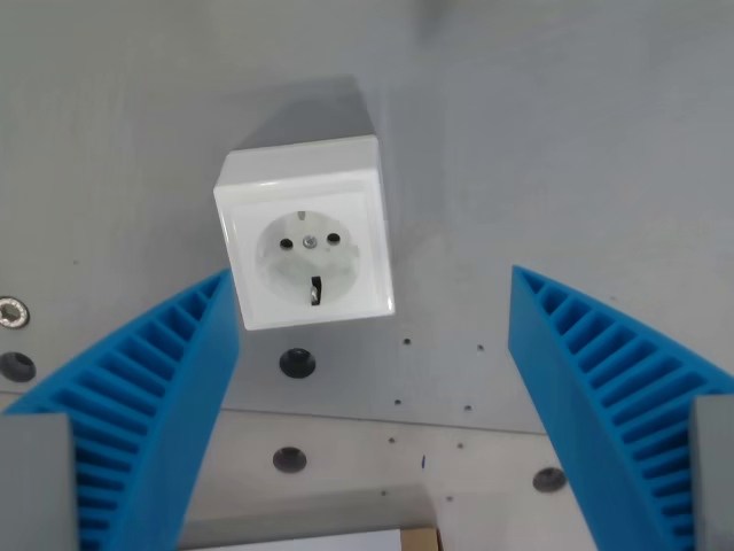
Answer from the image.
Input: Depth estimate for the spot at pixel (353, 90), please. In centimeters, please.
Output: 28 centimeters
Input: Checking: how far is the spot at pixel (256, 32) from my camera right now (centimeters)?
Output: 27 centimeters
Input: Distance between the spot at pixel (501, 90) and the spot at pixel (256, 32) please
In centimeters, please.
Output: 10 centimeters
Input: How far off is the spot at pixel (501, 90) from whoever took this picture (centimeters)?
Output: 28 centimeters
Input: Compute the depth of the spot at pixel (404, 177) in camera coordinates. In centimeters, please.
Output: 30 centimeters
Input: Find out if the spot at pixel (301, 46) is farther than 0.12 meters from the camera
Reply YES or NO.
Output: YES
